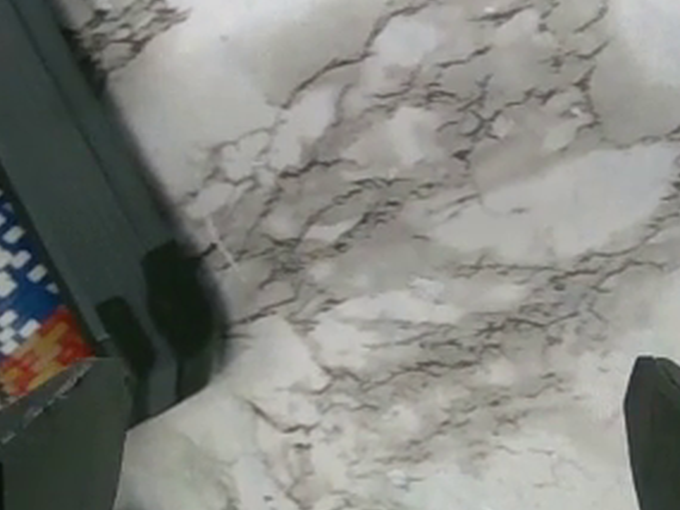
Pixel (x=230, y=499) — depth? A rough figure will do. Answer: Its depth is about 387 millimeters.
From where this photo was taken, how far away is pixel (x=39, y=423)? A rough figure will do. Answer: Somewhere near 118 millimeters.
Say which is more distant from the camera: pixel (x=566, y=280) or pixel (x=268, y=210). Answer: pixel (x=268, y=210)
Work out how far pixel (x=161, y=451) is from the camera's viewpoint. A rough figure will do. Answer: Close to 403 millimeters.
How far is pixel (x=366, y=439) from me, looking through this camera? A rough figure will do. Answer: Depth: 338 millimeters.
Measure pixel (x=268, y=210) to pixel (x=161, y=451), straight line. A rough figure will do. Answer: It comes to 121 millimeters.
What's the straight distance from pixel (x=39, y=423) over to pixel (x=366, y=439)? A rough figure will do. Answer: About 227 millimeters.
